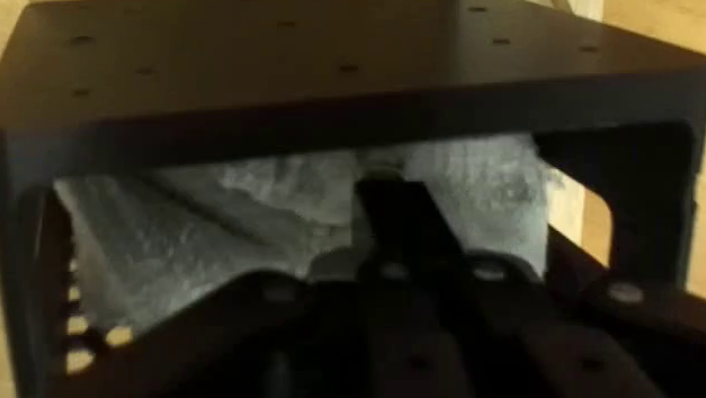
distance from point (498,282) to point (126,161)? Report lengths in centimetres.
6 cm

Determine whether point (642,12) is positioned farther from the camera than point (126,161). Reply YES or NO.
YES

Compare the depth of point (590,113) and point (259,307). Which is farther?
point (590,113)

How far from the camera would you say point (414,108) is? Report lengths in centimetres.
13 cm

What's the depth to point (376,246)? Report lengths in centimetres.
14 cm

